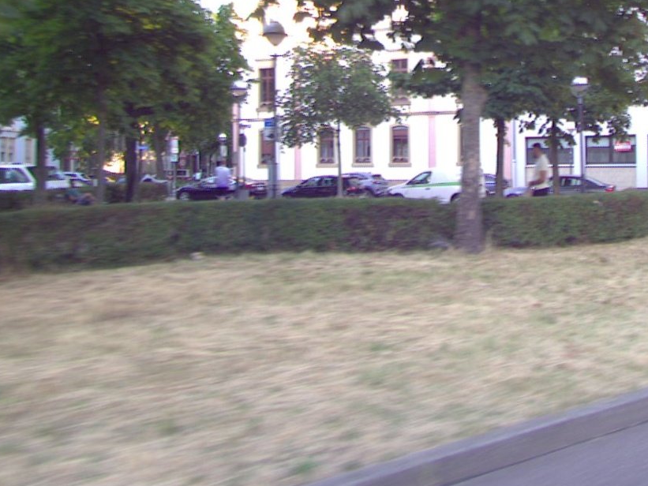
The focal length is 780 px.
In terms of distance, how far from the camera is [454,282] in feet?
26.5

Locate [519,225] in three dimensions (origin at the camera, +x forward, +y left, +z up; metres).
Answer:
(12.06, -3.08, 0.25)

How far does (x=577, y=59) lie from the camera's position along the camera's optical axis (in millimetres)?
10606

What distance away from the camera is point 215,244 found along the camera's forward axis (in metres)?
11.8

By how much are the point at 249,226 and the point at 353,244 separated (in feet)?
5.19

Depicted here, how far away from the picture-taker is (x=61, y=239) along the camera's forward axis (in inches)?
401

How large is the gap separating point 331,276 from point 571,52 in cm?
503

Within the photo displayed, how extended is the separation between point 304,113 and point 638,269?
2426 centimetres

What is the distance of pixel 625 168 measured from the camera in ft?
125

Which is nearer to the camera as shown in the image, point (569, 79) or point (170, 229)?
point (170, 229)

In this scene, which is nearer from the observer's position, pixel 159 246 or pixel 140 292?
pixel 140 292

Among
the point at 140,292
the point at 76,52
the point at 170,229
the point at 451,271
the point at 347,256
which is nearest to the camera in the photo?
the point at 140,292

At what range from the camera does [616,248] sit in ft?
36.7

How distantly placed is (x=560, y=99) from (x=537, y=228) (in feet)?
45.2

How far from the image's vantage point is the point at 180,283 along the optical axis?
8.37 m

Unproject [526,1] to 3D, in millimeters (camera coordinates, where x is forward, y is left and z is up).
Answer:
(10747, -2906, 3315)

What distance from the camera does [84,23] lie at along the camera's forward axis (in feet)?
57.8

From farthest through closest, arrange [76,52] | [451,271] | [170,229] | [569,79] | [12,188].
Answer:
1. [12,188]
2. [569,79]
3. [76,52]
4. [170,229]
5. [451,271]

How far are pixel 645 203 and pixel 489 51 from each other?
477 cm

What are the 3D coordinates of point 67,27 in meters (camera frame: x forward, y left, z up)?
(17.23, 5.48, 4.49)

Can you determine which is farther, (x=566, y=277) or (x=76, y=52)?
(x=76, y=52)

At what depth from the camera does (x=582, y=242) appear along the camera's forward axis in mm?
12550

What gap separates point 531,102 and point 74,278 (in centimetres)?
1918
